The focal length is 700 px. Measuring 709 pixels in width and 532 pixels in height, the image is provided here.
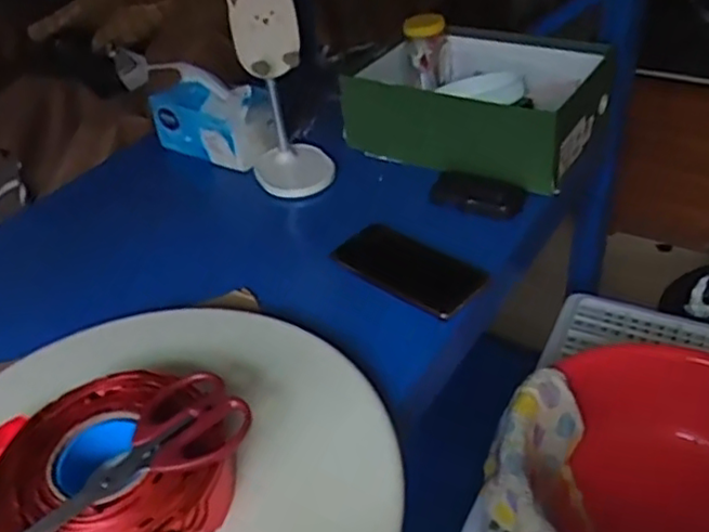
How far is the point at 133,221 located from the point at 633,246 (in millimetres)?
1208

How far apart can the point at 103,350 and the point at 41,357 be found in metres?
0.052

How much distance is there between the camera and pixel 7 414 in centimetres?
58.1

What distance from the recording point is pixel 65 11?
4.979 feet

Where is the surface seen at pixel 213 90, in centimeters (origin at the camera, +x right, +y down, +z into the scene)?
(-18.7, -23.3, 92.8)

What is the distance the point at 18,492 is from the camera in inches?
19.44

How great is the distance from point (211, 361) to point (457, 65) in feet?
2.060

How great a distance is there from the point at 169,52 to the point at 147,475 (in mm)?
847

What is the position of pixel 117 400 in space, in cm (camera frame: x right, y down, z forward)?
(-18.9, 10.7, 55.3)

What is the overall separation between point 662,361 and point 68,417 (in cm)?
61.7

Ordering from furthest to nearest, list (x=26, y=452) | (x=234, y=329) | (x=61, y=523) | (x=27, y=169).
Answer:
(x=27, y=169) > (x=234, y=329) > (x=26, y=452) > (x=61, y=523)

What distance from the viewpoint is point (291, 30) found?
84.9cm

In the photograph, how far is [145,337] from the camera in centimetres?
64.0

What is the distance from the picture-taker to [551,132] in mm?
798

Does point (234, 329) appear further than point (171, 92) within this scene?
No

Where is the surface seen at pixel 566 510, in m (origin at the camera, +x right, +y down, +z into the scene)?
(0.232, 0.268, 0.758)

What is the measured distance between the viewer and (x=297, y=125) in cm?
103.9

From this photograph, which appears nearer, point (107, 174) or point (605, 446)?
point (605, 446)

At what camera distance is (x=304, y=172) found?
3.084 ft

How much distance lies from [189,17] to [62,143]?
0.329 metres

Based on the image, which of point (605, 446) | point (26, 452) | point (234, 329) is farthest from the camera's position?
point (605, 446)

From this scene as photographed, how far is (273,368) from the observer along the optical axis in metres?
0.615
